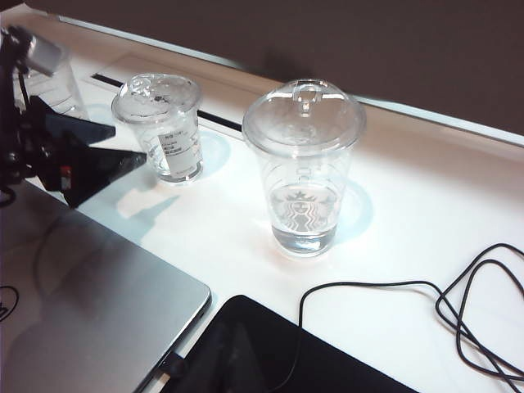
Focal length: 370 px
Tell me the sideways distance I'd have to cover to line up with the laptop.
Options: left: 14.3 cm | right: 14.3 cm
left: 14.3 cm
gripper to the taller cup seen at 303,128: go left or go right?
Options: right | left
right
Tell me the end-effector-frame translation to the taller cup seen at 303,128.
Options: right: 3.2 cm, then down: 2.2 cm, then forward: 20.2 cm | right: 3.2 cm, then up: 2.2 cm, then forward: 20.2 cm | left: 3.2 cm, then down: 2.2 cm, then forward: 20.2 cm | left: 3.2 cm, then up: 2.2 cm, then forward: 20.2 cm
right: 3.2 cm, then down: 2.2 cm, then forward: 20.2 cm
